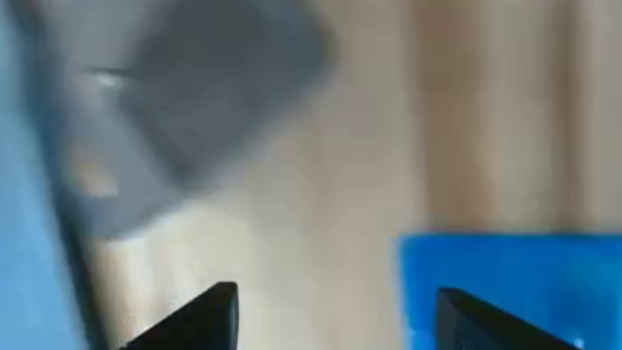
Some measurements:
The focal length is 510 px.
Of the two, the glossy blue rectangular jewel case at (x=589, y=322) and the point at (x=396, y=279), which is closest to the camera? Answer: the glossy blue rectangular jewel case at (x=589, y=322)
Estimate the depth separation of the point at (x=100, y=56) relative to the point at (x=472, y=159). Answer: 11.2 cm
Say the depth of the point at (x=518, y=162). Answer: 28.4 cm
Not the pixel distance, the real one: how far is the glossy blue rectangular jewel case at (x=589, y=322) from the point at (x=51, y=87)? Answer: 43.3 cm
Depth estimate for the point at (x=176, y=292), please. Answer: 42.9 cm
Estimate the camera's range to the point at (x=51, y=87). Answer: 43.6 cm
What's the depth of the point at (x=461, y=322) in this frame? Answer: 9.0 cm
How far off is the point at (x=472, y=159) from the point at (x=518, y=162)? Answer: 2.5 cm
